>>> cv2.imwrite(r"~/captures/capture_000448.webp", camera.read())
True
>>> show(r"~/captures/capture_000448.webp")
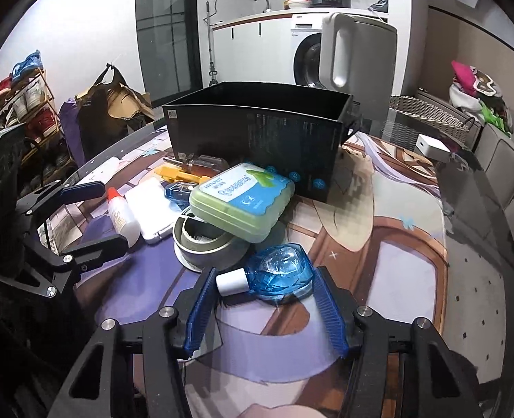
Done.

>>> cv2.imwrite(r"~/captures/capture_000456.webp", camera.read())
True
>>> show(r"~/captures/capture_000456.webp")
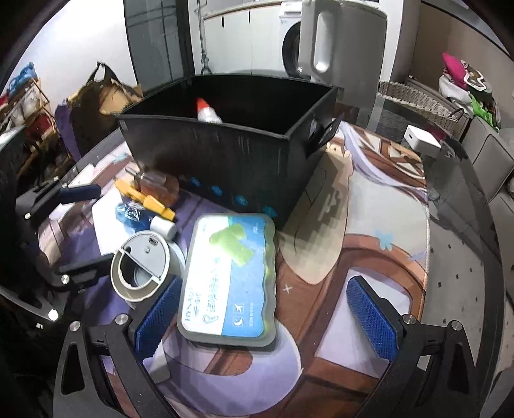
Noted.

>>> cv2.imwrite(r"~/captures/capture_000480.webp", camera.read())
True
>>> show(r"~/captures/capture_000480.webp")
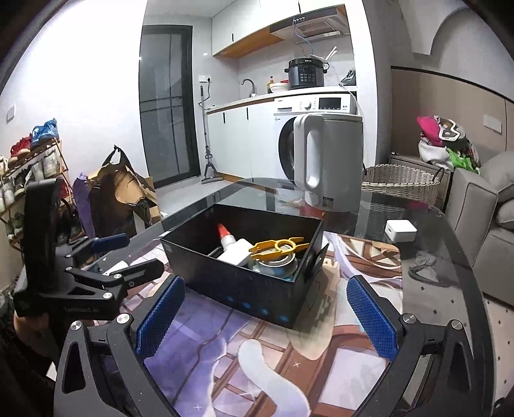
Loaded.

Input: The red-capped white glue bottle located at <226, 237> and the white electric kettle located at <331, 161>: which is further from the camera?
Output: the white electric kettle
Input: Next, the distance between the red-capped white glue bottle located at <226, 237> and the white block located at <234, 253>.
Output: around 0.039 metres
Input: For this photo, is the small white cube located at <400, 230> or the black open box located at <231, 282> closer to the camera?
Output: the black open box
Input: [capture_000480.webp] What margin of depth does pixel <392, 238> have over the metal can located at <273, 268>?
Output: around 0.089 metres
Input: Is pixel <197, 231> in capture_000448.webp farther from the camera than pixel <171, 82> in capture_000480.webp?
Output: no
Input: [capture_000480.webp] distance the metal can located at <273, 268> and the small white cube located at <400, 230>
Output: around 0.254 metres
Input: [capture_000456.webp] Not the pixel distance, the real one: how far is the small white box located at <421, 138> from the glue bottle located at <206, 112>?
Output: around 0.297 metres
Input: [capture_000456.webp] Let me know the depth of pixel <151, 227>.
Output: around 0.127 metres
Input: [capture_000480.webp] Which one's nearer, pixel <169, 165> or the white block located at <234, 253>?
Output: the white block located at <234, 253>
